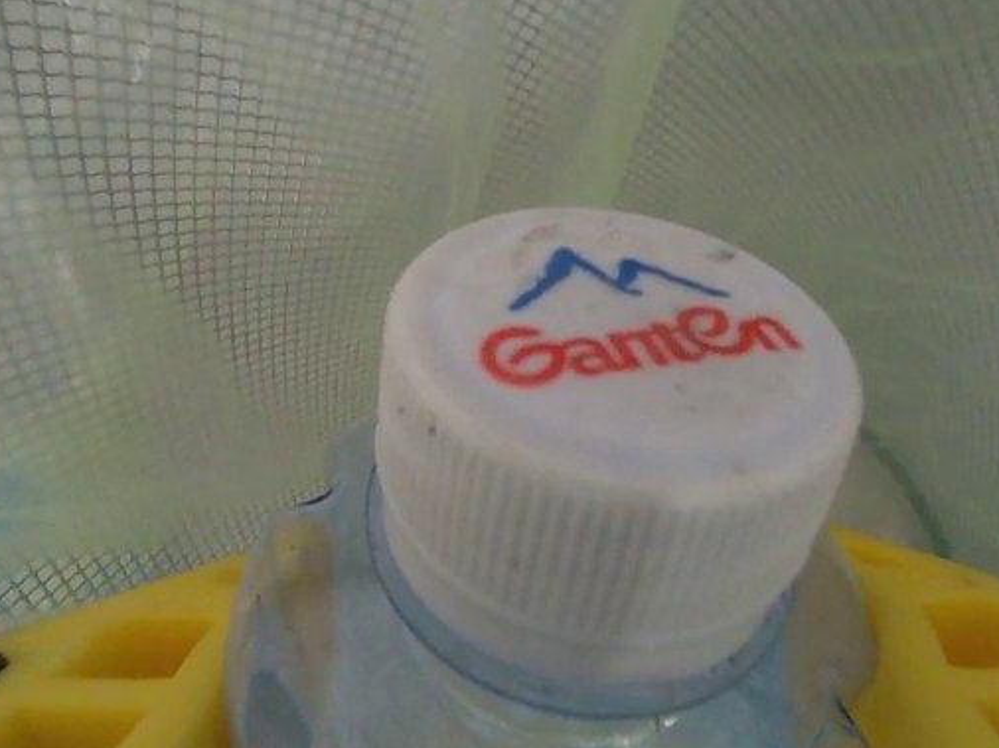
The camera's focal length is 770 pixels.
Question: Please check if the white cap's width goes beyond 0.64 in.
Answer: Yes.

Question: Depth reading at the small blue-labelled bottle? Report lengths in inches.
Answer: 2

